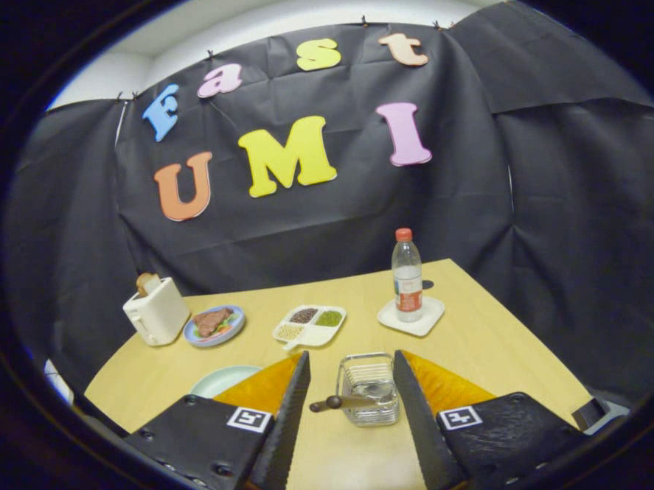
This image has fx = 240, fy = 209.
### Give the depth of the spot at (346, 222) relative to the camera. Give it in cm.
89.1 cm.

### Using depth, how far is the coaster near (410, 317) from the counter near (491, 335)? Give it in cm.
18.2 cm.

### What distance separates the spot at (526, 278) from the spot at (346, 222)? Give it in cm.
81.0 cm.

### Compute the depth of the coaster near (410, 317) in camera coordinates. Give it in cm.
45.8 cm.

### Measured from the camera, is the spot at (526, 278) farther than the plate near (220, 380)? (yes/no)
Yes.

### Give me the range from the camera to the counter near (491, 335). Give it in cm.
34.7 cm.

